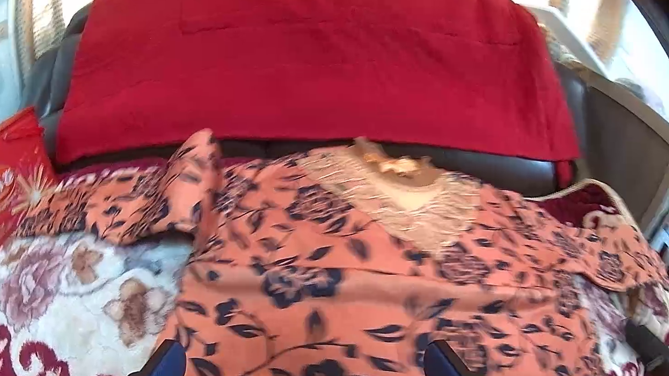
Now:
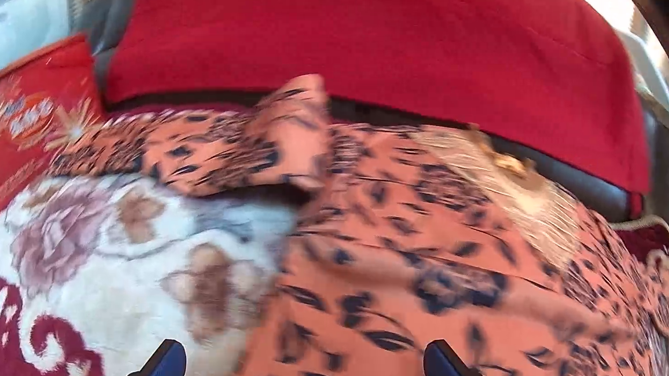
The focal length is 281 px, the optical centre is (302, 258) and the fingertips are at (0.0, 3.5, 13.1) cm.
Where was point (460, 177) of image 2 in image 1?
[329, 192]
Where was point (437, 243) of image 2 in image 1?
[296, 253]
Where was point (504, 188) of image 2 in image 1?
[380, 191]
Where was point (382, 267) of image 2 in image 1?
[239, 278]
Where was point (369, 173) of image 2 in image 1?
[252, 205]
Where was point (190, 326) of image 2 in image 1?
[122, 336]
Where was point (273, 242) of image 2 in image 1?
[176, 271]
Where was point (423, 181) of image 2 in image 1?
[296, 203]
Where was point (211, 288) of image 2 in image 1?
[134, 309]
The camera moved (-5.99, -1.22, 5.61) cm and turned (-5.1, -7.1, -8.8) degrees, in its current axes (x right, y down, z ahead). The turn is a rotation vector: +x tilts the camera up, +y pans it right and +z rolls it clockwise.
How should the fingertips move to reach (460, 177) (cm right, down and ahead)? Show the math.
Match in image 1: (329, 192)
Lens distortion: too large to triangulate
Depth by eye ≈ 21.4 cm
Right of the camera ≈ 14.1 cm
Down from the camera ≈ -7.2 cm
From the fingertips = (right, down, depth) − fingertips = (14.1, -7.2, 21.4) − (0.0, 3.5, 13.1) = (14.1, -10.7, 8.3) cm
Between the fingers? no
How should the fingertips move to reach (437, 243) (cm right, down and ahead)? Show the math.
Match in image 1: (296, 253)
Lens distortion: too large to triangulate
Depth by eye ≈ 14.9 cm
Right of the camera ≈ 7.8 cm
Down from the camera ≈ -0.8 cm
From the fingertips = (right, down, depth) − fingertips = (7.8, -0.8, 14.9) − (0.0, 3.5, 13.1) = (7.8, -4.3, 1.8) cm
Between the fingers? no
